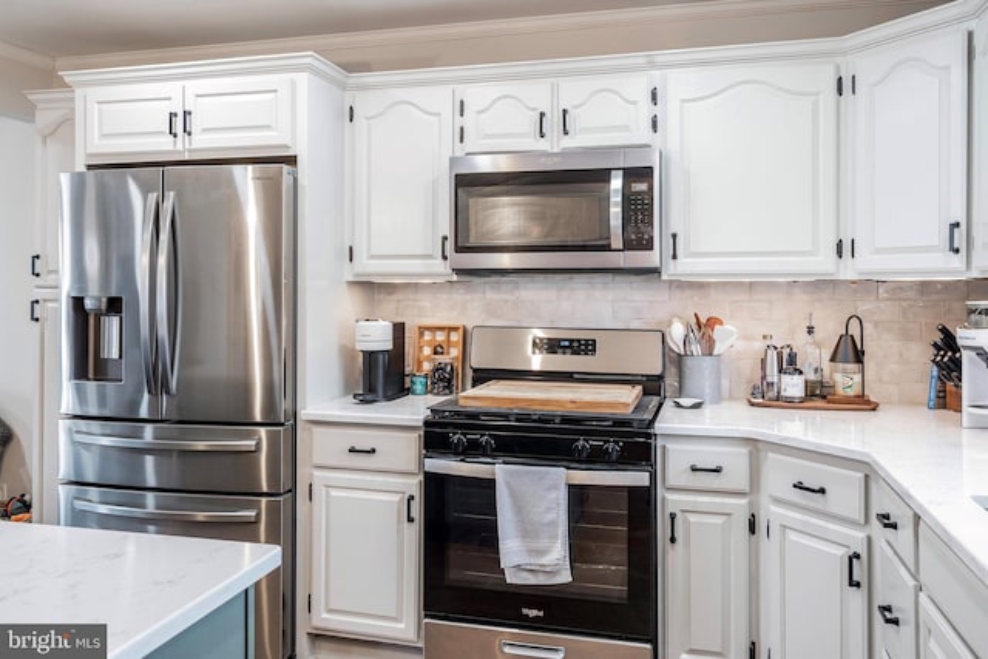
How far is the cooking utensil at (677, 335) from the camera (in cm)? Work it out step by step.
Edges: (677, 317), (675, 352)
Real span: about 13.9 cm
Apparent span = sqrt((677 - 675)^2 + (352 - 317)^2) = 35 px
Focal length: about 770 px
Distance from the camera = focal length * real span / apparent span = 770 * 13.9 / 35 = 305.8 cm
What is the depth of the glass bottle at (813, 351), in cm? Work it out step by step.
Edges: (808, 314), (817, 397)
Real span: about 32.0 cm
Apparent span = sqrt((817 - 808)^2 + (397 - 314)^2) = 83 px
Distance from the camera = focal length * real span / apparent span = 770 * 32.0 / 83 = 296.9 cm
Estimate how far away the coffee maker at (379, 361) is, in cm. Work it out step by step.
Edges: (380, 319), (379, 401)
Real span: about 32.2 cm
Apparent span = sqrt((380 - 379)^2 + (401 - 319)^2) = 82 px
Distance from the camera = focal length * real span / apparent span = 770 * 32.2 / 82 = 302.4 cm
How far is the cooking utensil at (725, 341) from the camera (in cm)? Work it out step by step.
Edges: (723, 325), (723, 354)
Real span: about 11.1 cm
Apparent span = 354 - 325 = 29 px
Distance from the camera = focal length * real span / apparent span = 770 * 11.1 / 29 = 294.7 cm
